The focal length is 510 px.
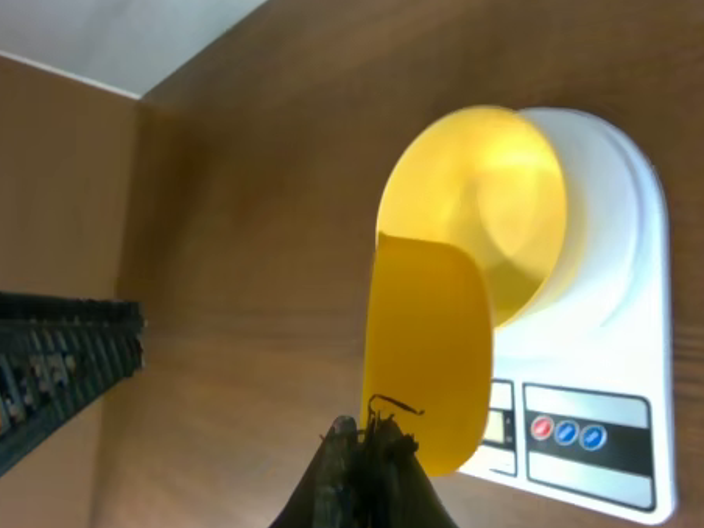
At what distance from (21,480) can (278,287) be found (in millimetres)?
623

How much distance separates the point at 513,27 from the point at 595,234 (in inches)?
7.16

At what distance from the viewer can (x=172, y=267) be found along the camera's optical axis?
29.07 inches

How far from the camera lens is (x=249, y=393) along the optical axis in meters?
0.540

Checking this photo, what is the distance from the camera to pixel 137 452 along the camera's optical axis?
2.445 feet

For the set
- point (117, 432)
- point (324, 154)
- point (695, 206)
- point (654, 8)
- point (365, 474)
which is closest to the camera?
point (365, 474)

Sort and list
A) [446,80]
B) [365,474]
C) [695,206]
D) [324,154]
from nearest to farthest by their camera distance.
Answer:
[365,474] → [695,206] → [446,80] → [324,154]

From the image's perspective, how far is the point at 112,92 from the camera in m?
0.915

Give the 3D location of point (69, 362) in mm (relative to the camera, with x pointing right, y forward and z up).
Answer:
(-96, 175, -33)

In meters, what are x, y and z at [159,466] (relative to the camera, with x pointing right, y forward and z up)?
(-0.256, 0.685, -0.270)

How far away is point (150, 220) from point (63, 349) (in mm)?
700

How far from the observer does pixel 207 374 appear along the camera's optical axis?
24.29 inches

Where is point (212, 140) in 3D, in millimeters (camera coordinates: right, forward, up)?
(-188, 690, 167)

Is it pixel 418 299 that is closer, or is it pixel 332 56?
pixel 418 299

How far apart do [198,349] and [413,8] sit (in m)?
0.461

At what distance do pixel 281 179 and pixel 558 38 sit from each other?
1.035ft

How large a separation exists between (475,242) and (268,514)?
0.354m

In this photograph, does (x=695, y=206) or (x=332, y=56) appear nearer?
(x=695, y=206)

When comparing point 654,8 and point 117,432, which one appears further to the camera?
point 117,432

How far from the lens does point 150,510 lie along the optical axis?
687mm

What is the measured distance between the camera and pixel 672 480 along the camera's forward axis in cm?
23.2

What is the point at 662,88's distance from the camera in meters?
0.269

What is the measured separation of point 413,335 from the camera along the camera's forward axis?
114mm
